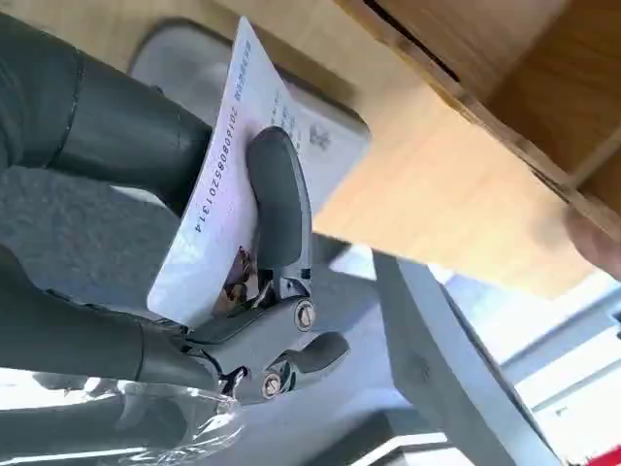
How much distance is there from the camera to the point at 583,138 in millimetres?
150

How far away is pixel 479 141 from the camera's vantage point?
28.8cm

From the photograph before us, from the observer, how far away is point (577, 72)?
0.155m

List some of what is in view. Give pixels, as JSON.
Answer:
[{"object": "card", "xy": [236, 179]}]

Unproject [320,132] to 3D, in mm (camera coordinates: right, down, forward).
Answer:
(4, -49, 205)

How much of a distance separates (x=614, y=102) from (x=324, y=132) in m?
0.111

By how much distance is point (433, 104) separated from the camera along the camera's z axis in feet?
0.819

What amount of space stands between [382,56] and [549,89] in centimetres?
8.4

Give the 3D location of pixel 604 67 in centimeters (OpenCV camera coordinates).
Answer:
(9.8, -5.5, 14.8)

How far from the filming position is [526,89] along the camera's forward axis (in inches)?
6.63

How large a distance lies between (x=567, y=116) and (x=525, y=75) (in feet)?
0.087

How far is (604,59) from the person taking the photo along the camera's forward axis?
0.149 meters

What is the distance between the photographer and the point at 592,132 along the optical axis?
14.8cm

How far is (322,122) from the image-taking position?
201mm
